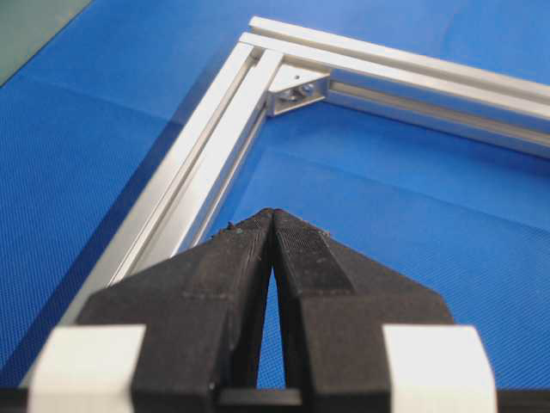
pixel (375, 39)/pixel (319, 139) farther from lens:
Pixel (375, 39)
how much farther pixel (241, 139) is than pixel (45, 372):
24.0 centimeters
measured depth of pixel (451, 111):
32.7 centimeters
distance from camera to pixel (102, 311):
7.2 centimeters
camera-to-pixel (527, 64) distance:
38.0 centimeters
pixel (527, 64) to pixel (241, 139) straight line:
22.0 centimeters
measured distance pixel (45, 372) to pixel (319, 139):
27.5 centimeters
